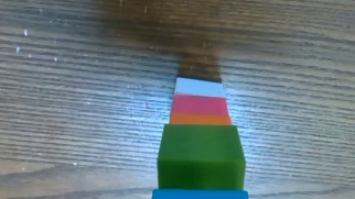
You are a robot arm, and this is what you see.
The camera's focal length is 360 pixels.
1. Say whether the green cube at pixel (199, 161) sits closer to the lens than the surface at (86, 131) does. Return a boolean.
True
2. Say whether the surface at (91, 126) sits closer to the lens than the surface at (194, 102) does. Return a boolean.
False
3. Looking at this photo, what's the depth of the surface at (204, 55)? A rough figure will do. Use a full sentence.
The surface at (204, 55) is at a depth of 20 centimetres.
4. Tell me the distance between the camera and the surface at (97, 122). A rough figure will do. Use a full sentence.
The surface at (97, 122) is at a depth of 21 centimetres.
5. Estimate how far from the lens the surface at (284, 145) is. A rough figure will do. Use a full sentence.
The camera sees the surface at (284, 145) at a depth of 21 centimetres.
